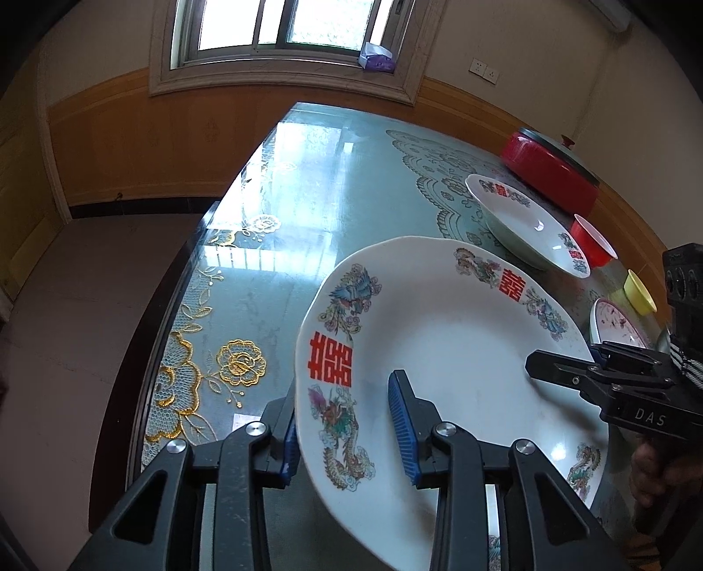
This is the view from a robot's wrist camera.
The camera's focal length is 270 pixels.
The direct distance between the surface at (262, 176) and the surface at (352, 233) works out to 13.3 centimetres.
Measured from the camera, the surface at (352, 233) is 22.3 centimetres away.
Of the surface at (459, 380) and the surface at (470, 231), the one with the larger depth is the surface at (470, 231).
The camera sees the surface at (203, 331) at a depth of 13.8 centimetres.
The distance from the surface at (459, 380) to the surface at (470, 231) is 20.0 centimetres.
Between the surface at (249, 355) and the surface at (262, 176), the one that lies farther from the camera is the surface at (262, 176).
